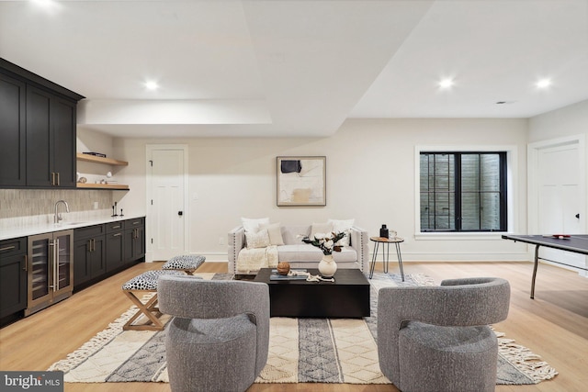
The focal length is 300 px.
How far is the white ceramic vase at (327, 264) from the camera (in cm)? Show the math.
Edge pixels: (327, 255), (327, 277)
Physical size ~ 23.9 cm
Size in the image = 277 - 255 = 22 px
Distance = focal length * physical size / size in the image = 300 * 23.9 / 22 = 325.9 cm
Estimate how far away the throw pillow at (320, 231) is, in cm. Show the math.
Edge pixels: (310, 230), (332, 230)
Physical size ~ 36.3 cm
Size in the image = 332 - 310 = 22 px
Distance = focal length * physical size / size in the image = 300 * 36.3 / 22 = 495.0 cm
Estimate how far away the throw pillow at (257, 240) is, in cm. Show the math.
Edge pixels: (245, 241), (269, 238)
Physical size ~ 35.7 cm
Size in the image = sqrt((269 - 245)**2 + (241 - 238)**2) = 24 px
Distance = focal length * physical size / size in the image = 300 * 35.7 / 24 = 446.2 cm
